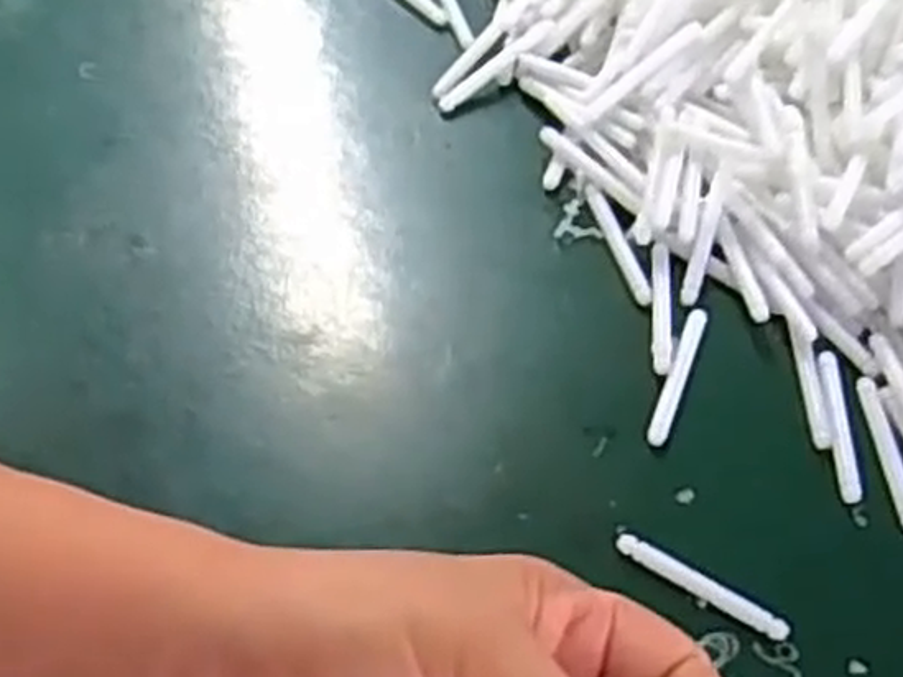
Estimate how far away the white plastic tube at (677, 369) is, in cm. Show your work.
Edges: (701, 308), (653, 447)
Physical size ~ 5.2 cm
Apparent size = sqrt((701 - 653)**2 + (447 - 308)**2) = 147 px
Focal length ~ 1220 px
Depth = focal length * physical size / apparent size = 1220 * 5.2 / 147 = 43.2 cm
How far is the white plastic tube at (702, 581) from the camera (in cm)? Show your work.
Edges: (615, 539), (790, 636)
Physical size ~ 6.4 cm
Apparent size = sqrt((790 - 615)**2 + (636 - 539)**2) = 200 px
Depth = focal length * physical size / apparent size = 1220 * 6.4 / 200 = 39.0 cm
